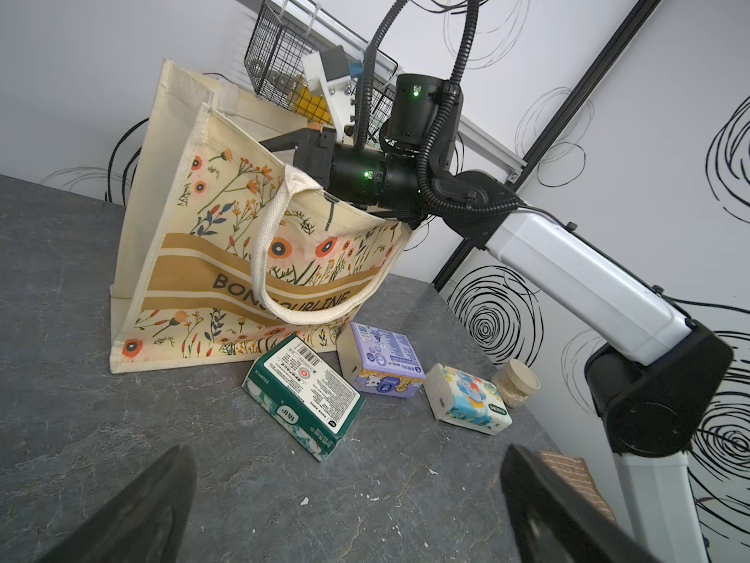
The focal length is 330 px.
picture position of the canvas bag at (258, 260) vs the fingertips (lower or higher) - Higher.
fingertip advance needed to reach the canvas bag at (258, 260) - 22.1 cm.
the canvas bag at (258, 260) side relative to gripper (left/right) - Left.
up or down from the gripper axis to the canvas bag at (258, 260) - Down.
